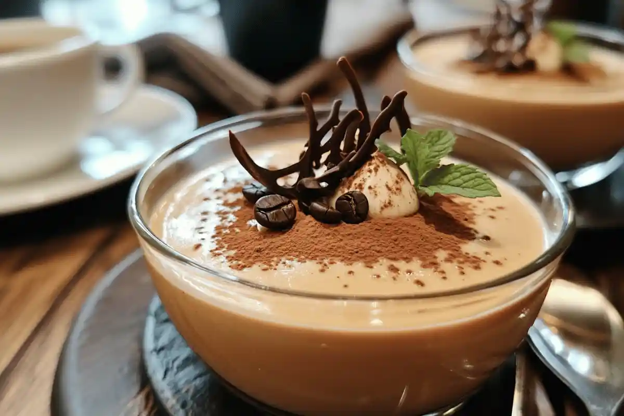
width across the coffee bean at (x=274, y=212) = 0.8 cm.
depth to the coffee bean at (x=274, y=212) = 22.3 cm.
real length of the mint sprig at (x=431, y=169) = 3.3 cm.
